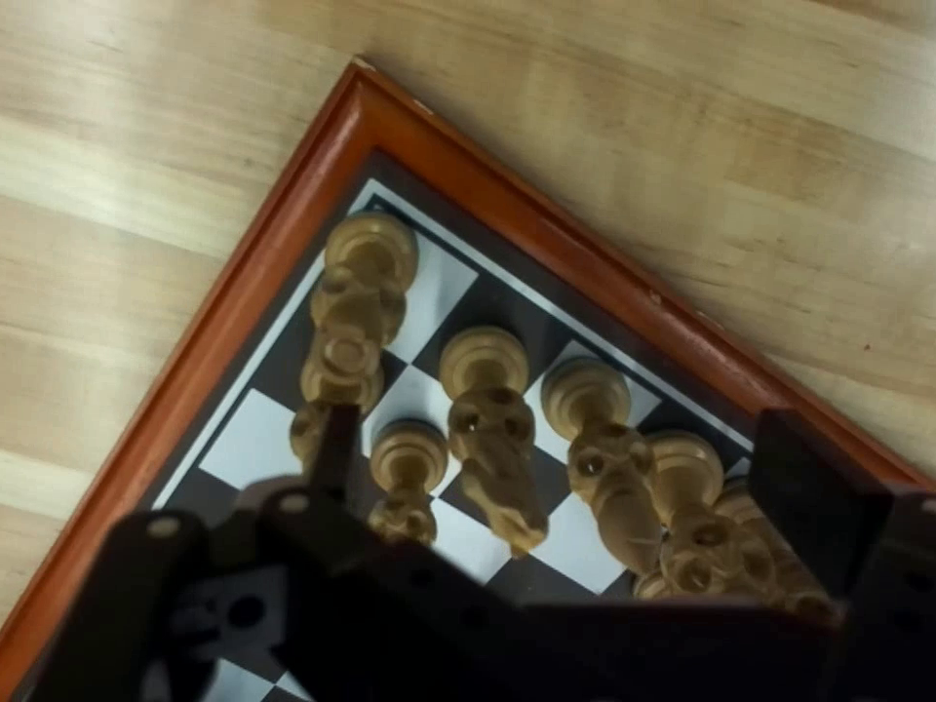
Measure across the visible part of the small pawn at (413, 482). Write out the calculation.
True size ≈ 2.3 cm
Endpoints: (372, 476), (437, 486)
Apparent size = √((437 − 372)² + (486 − 476)²) = 66 px
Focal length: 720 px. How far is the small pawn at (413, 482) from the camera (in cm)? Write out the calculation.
Depth = focal length × true size ÷ apparent size = 720 × 2.3 ÷ 66 = 25.1 cm
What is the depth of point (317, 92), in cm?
22.9
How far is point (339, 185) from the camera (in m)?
0.224
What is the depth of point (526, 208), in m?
0.228
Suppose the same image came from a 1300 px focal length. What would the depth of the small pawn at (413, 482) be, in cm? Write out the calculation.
Depth = focal length × true size ÷ apparent size = 1300 × 2.3 ÷ 66 = 45.3 cm
